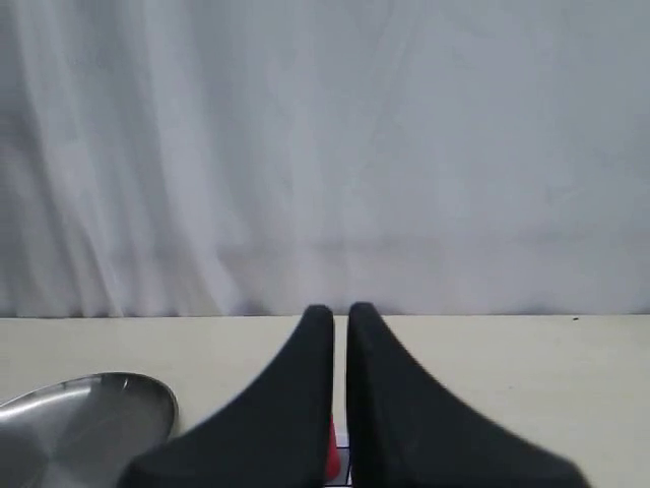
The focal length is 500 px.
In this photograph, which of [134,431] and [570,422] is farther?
[134,431]

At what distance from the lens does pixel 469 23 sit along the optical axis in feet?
1.942

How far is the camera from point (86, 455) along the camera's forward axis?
51.8 cm

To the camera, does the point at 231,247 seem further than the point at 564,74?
Yes

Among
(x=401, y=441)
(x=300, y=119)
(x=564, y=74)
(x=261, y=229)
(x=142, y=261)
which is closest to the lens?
(x=401, y=441)

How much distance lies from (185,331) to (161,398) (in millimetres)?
181

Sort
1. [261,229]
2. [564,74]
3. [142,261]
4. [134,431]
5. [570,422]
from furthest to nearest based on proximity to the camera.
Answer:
[142,261] → [261,229] → [564,74] → [134,431] → [570,422]

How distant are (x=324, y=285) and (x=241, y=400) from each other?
67.7 centimetres

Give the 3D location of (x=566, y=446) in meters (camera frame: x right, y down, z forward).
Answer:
(0.221, 0.203, 0.460)

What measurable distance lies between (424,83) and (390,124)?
0.210ft

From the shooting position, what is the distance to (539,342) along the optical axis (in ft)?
2.067

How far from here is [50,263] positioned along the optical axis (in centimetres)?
83.0

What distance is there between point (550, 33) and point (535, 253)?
0.903ft

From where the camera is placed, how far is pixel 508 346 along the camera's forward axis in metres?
0.628

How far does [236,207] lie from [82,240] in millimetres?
268

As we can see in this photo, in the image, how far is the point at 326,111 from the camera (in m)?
0.658

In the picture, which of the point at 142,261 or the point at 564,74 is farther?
the point at 142,261

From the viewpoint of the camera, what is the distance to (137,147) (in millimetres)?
727

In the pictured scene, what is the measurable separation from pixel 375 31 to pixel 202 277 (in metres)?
0.440

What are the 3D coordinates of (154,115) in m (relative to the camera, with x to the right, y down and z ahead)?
(-0.236, -0.152, 0.704)

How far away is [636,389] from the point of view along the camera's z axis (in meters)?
0.525

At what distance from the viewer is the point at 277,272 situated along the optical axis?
2.482 ft

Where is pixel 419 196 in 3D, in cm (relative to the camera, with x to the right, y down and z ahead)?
(13.0, -3.7, 67.4)
